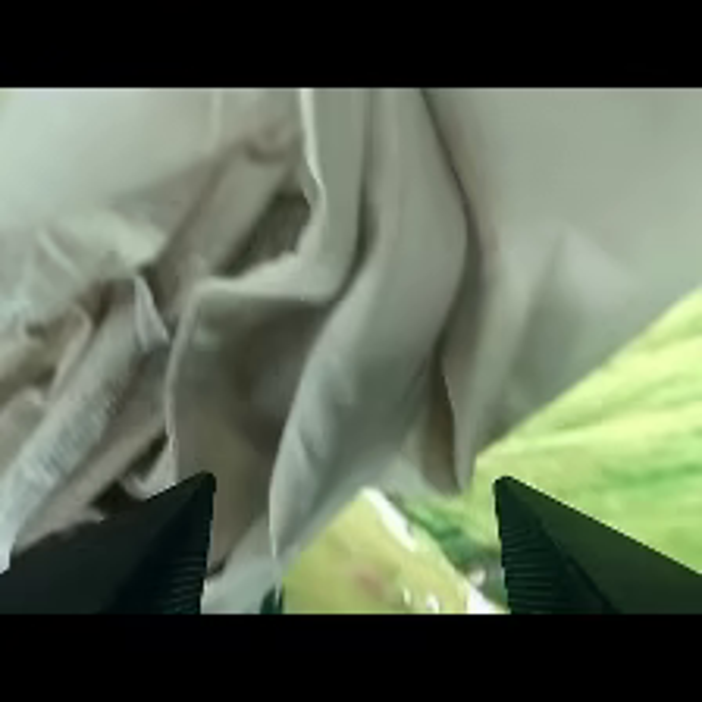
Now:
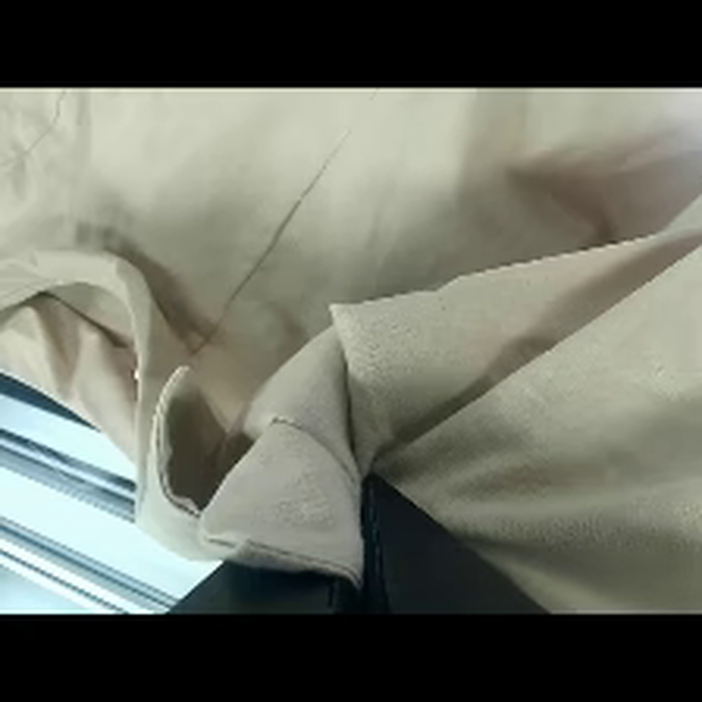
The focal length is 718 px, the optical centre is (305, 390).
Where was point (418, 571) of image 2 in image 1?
on the gripper
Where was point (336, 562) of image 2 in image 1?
moved
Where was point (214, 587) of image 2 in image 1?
on the gripper
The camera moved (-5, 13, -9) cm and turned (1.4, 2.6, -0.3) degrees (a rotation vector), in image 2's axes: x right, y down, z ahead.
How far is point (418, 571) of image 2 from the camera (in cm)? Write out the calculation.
Match in image 1: it moves with the camera, so can't triangulate
Depth by eye ≈ 11.4 cm
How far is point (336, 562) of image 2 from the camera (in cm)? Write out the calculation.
Match in image 1: it moved, so can't triangulate
Depth by eye ≈ 11.2 cm
